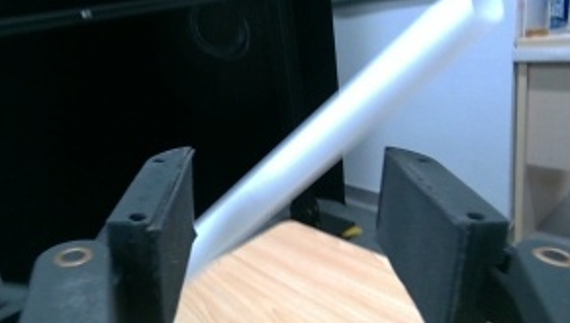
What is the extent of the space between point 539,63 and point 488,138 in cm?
29.6

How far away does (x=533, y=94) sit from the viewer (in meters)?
1.385

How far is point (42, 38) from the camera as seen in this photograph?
1136 millimetres

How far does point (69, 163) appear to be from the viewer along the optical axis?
1.254m

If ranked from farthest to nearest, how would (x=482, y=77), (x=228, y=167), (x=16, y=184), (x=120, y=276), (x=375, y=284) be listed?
(x=228, y=167) > (x=482, y=77) > (x=16, y=184) > (x=375, y=284) > (x=120, y=276)

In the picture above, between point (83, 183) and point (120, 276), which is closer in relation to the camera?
point (120, 276)

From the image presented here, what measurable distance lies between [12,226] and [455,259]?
1.381 metres

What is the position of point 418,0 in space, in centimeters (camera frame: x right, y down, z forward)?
(46.6, -56.7, 152.3)

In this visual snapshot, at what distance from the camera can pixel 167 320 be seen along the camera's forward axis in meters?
0.075

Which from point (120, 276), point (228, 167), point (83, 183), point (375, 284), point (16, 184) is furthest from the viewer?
point (228, 167)

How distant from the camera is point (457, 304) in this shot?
0.074 meters

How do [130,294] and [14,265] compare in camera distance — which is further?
[14,265]

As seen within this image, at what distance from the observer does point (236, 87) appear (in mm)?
1618

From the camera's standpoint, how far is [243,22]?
5.198 ft

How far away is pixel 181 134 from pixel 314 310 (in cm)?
106.9

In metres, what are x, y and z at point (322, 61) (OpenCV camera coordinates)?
(0.141, -0.388, 1.659)

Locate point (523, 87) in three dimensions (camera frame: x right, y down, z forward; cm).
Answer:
(74.7, -23.5, 138.8)

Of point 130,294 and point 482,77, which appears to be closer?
point 130,294

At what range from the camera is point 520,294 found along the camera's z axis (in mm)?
64

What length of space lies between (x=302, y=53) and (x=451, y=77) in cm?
55.1

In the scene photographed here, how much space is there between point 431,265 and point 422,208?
0.41 inches

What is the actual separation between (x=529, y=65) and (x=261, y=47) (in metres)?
0.909

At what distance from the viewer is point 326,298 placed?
572mm
